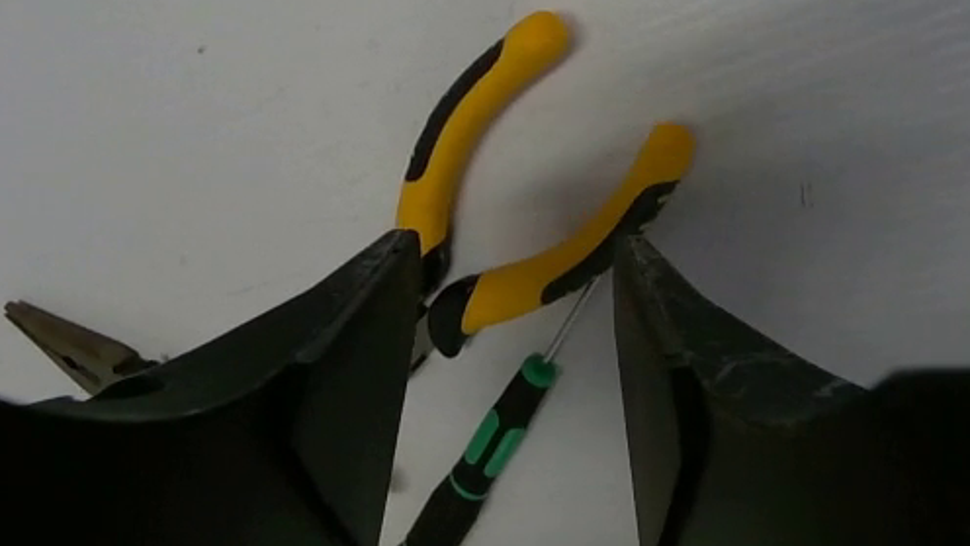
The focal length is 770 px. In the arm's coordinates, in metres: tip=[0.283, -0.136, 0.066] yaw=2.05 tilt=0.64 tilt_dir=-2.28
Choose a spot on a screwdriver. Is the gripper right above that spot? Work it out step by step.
Screwdriver: at (440, 529)
Spot straight below the gripper: (579, 169)
Offset right in the picture ≈ -0.042 m
Offset up in the picture ≈ -0.120 m
Picture right, in the arm's axes = (cos(yaw), sin(yaw)) = (cos(2.05), sin(2.05)) = (-0.461, 0.887)
Picture up, in the arm's axes = (-sin(yaw), cos(yaw)) = (-0.887, -0.461)
Move = offset right × picture right + offset up × picture up = -0.042 × (-0.461, 0.887) + (-0.120) × (-0.887, -0.461) = (0.126, 0.018) m
New position = tip + move = (0.283, -0.136) + (0.126, 0.018) = (0.409, -0.118) m
Distance to move = √(0.126² + 0.018²) = 0.127 m
Lined up (within 0.02 m)? 0.127 ≥ 0.02, so no
